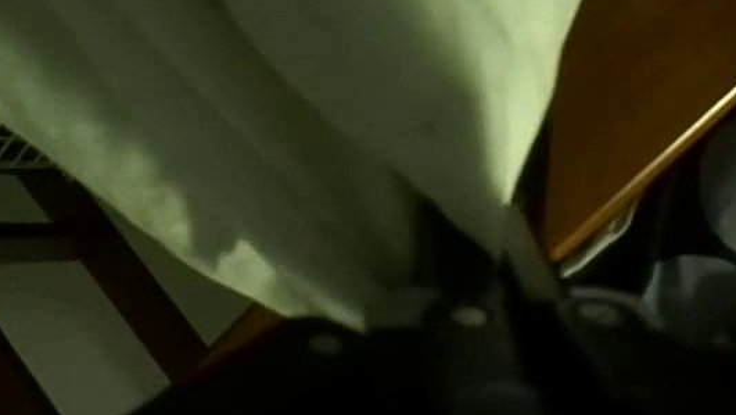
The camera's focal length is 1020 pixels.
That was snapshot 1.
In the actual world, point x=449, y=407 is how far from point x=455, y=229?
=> 5.4 cm.
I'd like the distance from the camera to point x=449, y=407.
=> 10.4 cm.
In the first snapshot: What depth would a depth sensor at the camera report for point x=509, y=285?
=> 14.1 cm.
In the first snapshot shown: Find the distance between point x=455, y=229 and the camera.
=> 15.4 cm.
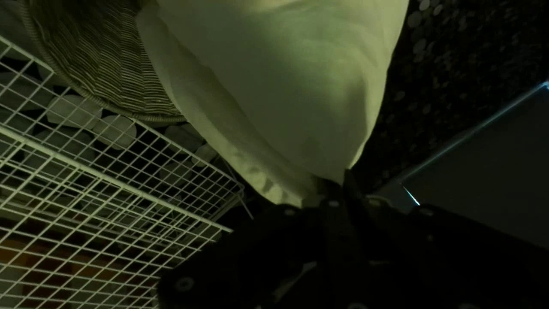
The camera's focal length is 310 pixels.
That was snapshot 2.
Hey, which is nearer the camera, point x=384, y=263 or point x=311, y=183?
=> Point x=384, y=263.
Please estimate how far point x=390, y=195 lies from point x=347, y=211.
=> 139.8 cm.
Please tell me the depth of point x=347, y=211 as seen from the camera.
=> 12.5 cm.
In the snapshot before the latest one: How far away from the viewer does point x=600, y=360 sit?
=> 12.0 cm.
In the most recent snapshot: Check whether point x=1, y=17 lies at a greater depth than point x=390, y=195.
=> Nope.
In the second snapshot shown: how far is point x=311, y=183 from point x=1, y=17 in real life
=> 62.0 cm.
